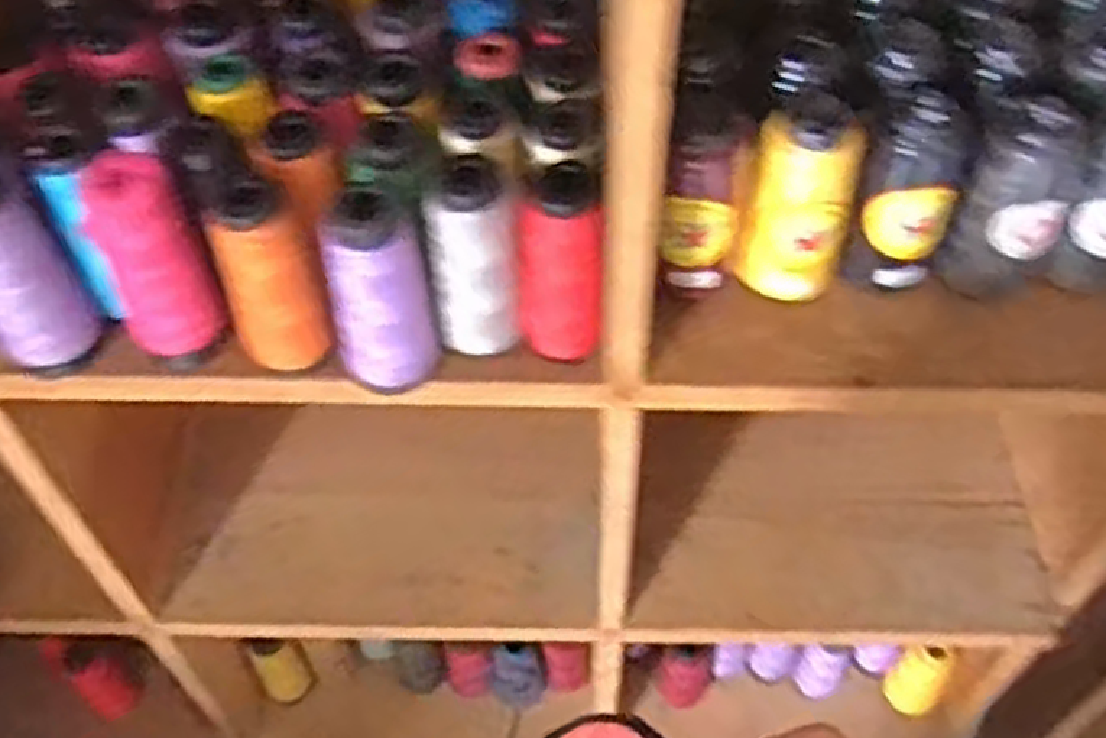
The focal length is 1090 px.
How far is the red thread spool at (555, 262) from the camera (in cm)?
52.0
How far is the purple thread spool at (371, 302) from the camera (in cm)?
51.2
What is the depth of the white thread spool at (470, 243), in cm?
53.0
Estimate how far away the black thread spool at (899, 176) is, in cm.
54.8
